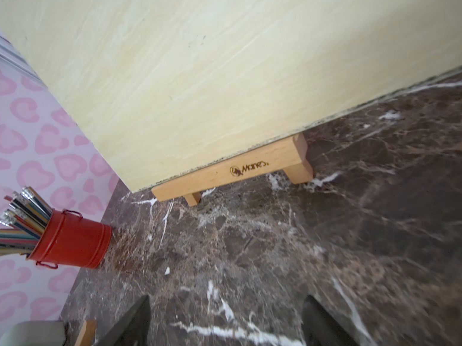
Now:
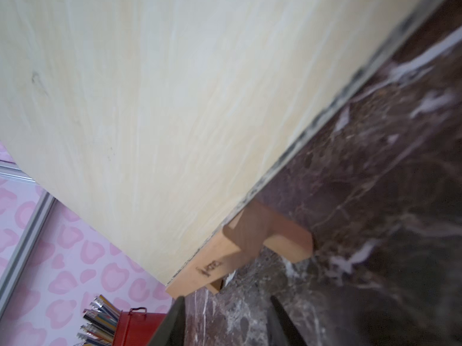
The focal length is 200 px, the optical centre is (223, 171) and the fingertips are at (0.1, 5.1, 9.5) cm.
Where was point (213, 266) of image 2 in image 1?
[256, 166]
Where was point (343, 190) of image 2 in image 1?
[329, 145]
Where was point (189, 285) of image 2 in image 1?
[200, 184]
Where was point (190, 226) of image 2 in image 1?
[233, 135]
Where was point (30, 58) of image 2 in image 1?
out of view
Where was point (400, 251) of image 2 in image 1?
[352, 176]
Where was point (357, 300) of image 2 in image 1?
[321, 198]
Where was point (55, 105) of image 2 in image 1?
out of view
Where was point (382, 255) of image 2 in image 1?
[342, 178]
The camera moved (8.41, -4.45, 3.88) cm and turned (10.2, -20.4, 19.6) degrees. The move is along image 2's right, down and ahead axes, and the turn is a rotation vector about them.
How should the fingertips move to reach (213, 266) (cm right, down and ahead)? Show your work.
Match in image 1: (256, 166)
Lens distortion: small
Corrected for the turn = (256, 166) rotated by (-10.2, 20.4, -19.6) degrees = (339, 177)
Disparity in x = 339 − 213 = 126 px
Pixels from centre = 339 − 223 = 116 px
Depth = (focal length × move right − pixels from centre × move ahead) / disparity = (200 × 8.41 − 116 × 3.88) / 126 = (1682 − 450.08) / 126 = 1231.92 / 126 = 9.8 cm
Right of the camera ≈ -0.5 cm
Down from the camera ≈ 4.3 cm
Offset = (right, down, depth) − fingertips = (-0.5, 4.3, 9.8) − (0.1, 5.1, 9.5) = (-0.6, -0.8, 0.3) cm
Between the fingers? maybe
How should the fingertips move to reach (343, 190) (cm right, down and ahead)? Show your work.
Match in image 1: (329, 145)
Lens distortion: small
Corrected for the turn = (329, 145) rotated by (-10.2, 20.4, -19.6) degrees = (426, 120)
Disparity in x = 426 − 343 = 83 px
Pixels from centre = 426 − 223 = 203 px
Depth = (focal length × move right − pixels from centre × move ahead) / disparity = (200 × 8.41 − 203 × 3.88) / 83 = (1682 − 787.64) / 83 = 894.36 / 83 = 10.8 cm
Right of the camera = (x − centre x) × depth / focal length = (343 − 223) × 10.8 / 200 = 6.5 cm
Down from the camera = (y − centre y) × depth / focal length = (190 − 171) × 10.8 / 200 = 1.0 cm
Offset = (right, down, depth) − fingertips = (6.5, 1.0, 10.8) − (0.1, 5.1, 9.5) = (6.4, -4.1, 1.3) cm
Between the fingers? no
